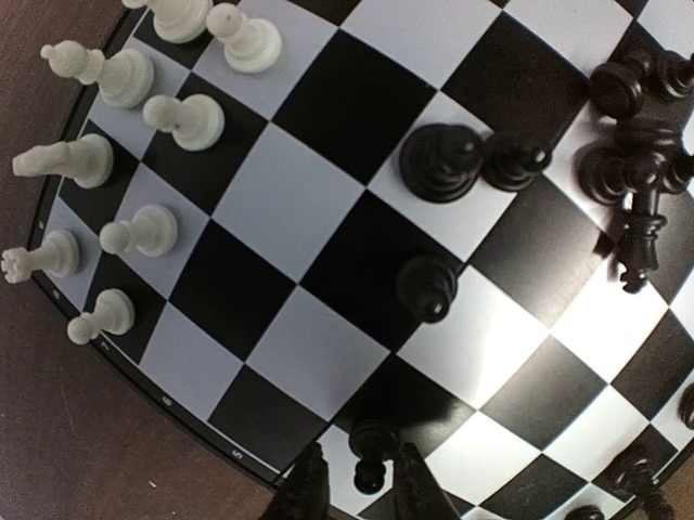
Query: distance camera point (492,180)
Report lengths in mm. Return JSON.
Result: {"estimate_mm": 82}
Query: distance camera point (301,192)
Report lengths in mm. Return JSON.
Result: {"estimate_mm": 93}
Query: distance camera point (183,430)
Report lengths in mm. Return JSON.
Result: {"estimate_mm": 116}
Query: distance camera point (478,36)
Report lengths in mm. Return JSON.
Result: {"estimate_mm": 78}
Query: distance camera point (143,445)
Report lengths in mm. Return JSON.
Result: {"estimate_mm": 142}
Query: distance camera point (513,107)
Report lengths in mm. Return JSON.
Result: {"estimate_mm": 82}
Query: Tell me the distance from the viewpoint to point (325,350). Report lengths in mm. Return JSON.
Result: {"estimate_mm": 101}
